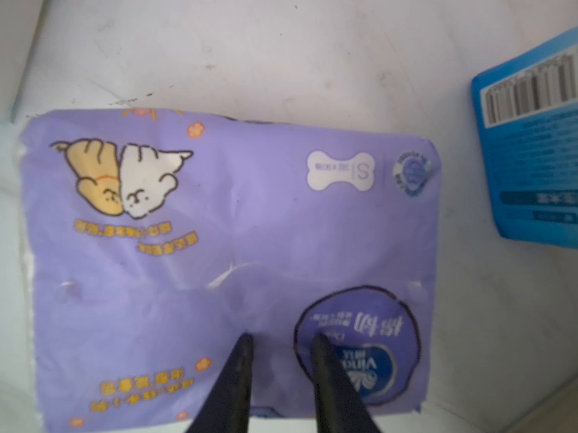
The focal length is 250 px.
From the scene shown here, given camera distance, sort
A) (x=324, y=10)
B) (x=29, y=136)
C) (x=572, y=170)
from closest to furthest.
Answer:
(x=29, y=136) → (x=572, y=170) → (x=324, y=10)

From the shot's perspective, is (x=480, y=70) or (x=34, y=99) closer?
(x=34, y=99)

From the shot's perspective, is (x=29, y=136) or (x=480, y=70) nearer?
(x=29, y=136)

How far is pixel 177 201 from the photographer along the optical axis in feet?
0.255

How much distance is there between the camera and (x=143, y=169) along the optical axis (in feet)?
0.250

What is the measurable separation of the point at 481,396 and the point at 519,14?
0.211 m

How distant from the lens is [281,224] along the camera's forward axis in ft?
0.274

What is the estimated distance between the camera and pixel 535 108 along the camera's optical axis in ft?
0.372

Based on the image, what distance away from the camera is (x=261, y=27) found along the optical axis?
127mm

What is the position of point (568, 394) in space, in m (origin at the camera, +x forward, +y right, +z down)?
(0.164, 0.172, 0.102)

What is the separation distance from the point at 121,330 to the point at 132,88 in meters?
0.105

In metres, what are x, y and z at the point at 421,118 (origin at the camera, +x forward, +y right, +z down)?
(0.142, 0.074, -0.052)

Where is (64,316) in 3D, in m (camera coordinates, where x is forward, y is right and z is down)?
(0.076, -0.068, 0.028)

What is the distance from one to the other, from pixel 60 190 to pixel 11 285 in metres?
0.092

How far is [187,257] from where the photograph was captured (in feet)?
0.259

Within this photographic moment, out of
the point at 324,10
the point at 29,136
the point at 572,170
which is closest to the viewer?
the point at 29,136

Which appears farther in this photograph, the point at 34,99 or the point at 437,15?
the point at 437,15

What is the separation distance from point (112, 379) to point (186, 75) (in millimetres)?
123

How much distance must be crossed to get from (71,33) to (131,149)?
0.094 metres

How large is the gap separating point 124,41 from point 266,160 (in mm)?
104

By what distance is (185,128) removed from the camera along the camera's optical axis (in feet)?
0.260

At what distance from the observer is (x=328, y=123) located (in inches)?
5.32

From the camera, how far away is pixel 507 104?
4.90 inches
